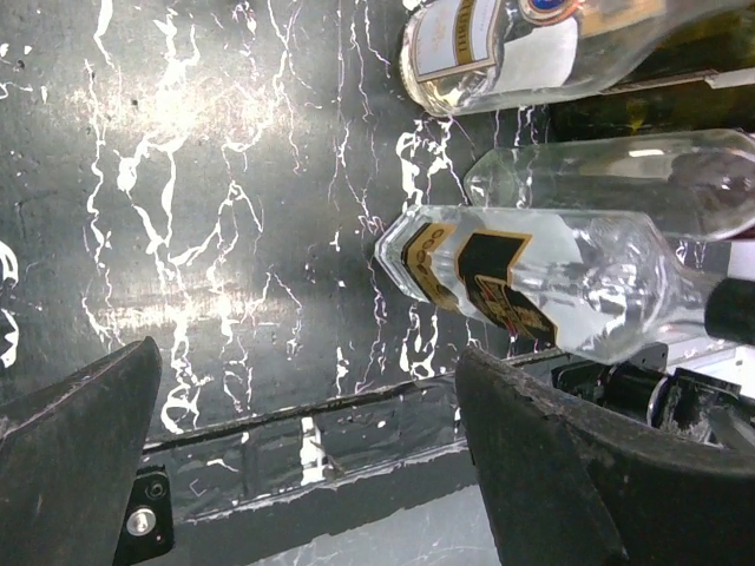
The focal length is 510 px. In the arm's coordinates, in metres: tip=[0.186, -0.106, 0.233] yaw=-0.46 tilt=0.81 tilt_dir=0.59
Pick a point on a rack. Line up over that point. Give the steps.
Rack: pixel (307, 354)
Going straight down, the gripper lands at: (155, 257)
Gap right in the picture ≈ 0.114 m
Gap up in the picture ≈ -0.085 m
Picture right, in the arm's axes = (cos(yaw), sin(yaw)) = (cos(-0.46), sin(-0.46)) = (0.896, -0.444)
Picture up, in the arm's axes = (-sin(yaw), cos(yaw)) = (0.444, 0.896)
Move = gap right · picture right + gap up · picture up = 0.114 · (0.896, -0.444) + (-0.085) · (0.444, 0.896) = (0.064, -0.127) m
Goal = tip + move = (0.186, -0.106) + (0.064, -0.127) = (0.250, -0.233) m
Distance to move = √(0.064² + (-0.127)²) = 0.142 m
Lined up to begin with (within 0.02 m)? 0.142 ≥ 0.02, so no
